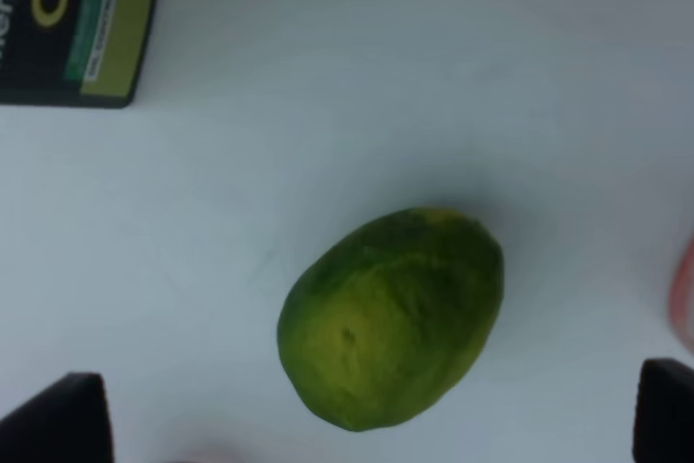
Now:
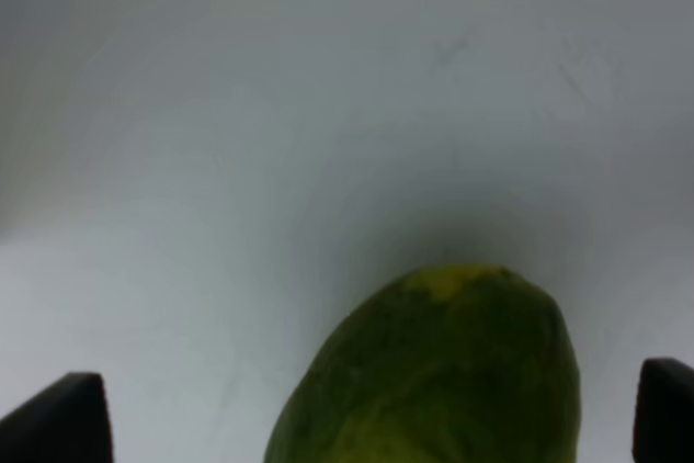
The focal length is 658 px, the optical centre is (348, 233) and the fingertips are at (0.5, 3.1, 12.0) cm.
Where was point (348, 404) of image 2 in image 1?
[356, 264]
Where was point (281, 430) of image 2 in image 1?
[307, 276]
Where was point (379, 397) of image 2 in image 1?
[377, 265]
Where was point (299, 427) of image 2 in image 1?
[321, 274]
